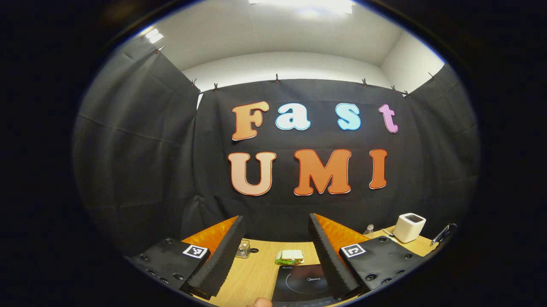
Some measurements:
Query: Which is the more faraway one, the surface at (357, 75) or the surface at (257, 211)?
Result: the surface at (357, 75)
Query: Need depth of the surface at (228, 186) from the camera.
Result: 80.3 cm
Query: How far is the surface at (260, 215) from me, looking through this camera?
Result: 73.5 cm
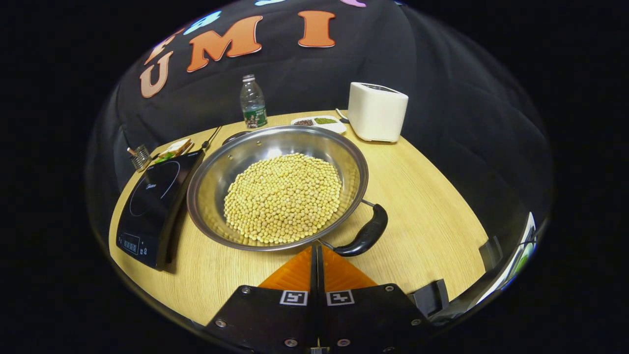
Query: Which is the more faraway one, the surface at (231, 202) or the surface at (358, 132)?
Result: the surface at (358, 132)
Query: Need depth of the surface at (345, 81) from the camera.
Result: 55.0 cm
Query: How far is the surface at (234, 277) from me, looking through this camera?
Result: 13.4 cm
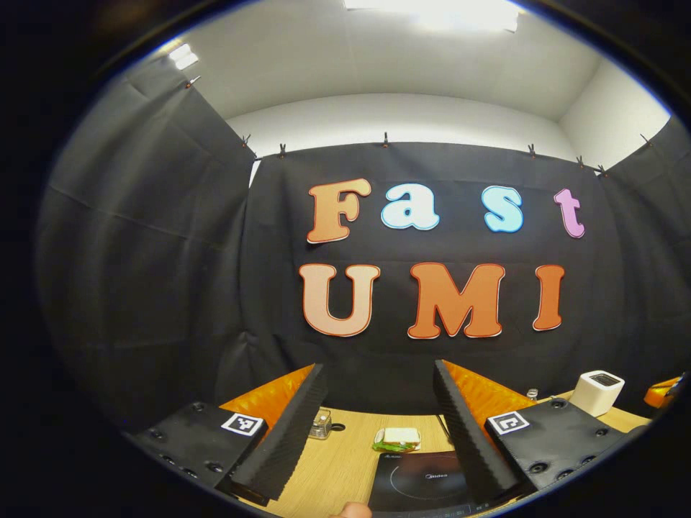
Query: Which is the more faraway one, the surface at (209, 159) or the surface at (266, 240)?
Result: the surface at (266, 240)
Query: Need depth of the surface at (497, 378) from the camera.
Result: 58.5 cm
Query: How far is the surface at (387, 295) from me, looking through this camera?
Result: 76.3 cm
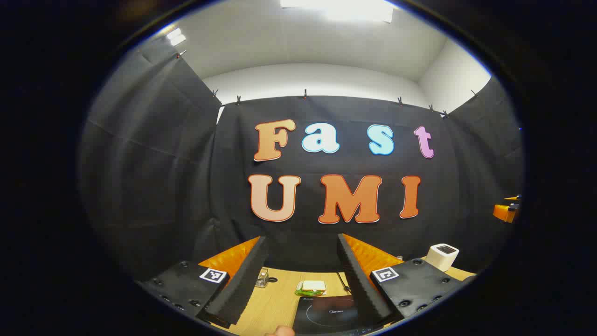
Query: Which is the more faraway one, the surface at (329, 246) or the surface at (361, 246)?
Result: the surface at (329, 246)
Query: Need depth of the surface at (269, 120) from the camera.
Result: 94.2 cm
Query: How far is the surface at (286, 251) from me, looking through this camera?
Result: 70.2 cm
